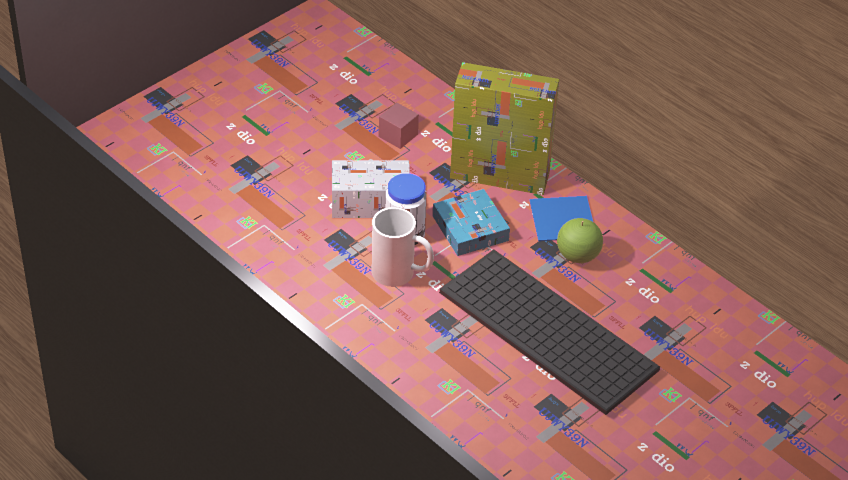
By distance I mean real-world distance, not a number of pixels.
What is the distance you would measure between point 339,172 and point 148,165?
349mm

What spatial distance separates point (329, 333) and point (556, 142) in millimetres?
1650

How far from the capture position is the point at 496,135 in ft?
10.43

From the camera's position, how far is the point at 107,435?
3.58m

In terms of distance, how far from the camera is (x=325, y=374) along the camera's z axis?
2.76 metres

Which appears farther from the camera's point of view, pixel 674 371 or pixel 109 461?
pixel 109 461

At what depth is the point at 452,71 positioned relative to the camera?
4721mm

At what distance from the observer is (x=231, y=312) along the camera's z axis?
2897 millimetres

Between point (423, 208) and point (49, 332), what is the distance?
85.6 cm

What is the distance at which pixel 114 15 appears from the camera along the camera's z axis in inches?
127.99

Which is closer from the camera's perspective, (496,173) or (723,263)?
(496,173)

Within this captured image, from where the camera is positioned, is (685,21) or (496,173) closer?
(496,173)

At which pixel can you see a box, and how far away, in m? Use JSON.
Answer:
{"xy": [503, 128], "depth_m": 3.165}

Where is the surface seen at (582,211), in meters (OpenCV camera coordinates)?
(0.270, -0.049, 3.223)

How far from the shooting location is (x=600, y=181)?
4.46 metres

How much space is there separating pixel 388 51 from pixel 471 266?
58.1cm

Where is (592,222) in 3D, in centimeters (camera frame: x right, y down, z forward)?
(27.8, -2.9, 311.7)

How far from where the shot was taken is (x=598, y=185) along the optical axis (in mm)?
4447
